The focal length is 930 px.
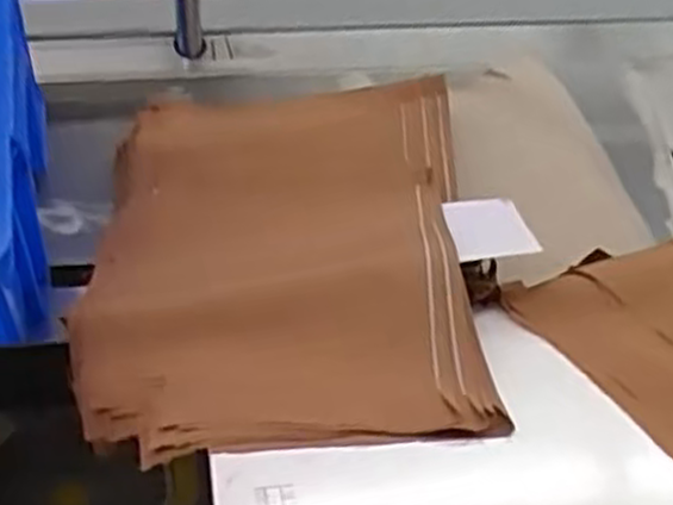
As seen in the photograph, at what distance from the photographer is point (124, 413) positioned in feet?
1.898

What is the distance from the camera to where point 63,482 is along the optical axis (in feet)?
2.780

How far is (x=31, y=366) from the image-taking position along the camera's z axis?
0.638 m

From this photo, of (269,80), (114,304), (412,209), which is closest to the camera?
(114,304)

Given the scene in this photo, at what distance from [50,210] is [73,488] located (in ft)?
0.855

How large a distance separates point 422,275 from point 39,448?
1.300 feet

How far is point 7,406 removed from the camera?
2.296 ft

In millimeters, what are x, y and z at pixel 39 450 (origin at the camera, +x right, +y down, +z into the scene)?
(-267, 178, 818)

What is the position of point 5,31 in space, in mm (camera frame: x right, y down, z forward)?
(-239, -156, 701)

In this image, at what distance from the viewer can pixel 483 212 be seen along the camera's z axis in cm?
80.4

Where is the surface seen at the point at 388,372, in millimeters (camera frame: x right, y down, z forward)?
(33, 76, 581)

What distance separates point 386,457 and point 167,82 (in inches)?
20.03

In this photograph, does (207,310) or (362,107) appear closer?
(207,310)

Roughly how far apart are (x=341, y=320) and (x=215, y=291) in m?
0.097

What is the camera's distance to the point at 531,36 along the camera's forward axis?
1.054 m

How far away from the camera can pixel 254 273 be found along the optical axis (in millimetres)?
662

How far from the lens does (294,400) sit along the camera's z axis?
1.844 feet

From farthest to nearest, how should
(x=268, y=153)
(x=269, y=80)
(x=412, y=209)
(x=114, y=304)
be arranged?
(x=269, y=80), (x=268, y=153), (x=412, y=209), (x=114, y=304)

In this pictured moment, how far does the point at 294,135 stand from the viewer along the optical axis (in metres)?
0.878

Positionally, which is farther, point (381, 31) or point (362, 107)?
point (381, 31)

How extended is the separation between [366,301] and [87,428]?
0.202m

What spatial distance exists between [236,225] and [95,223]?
0.147 m

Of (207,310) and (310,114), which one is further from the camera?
(310,114)
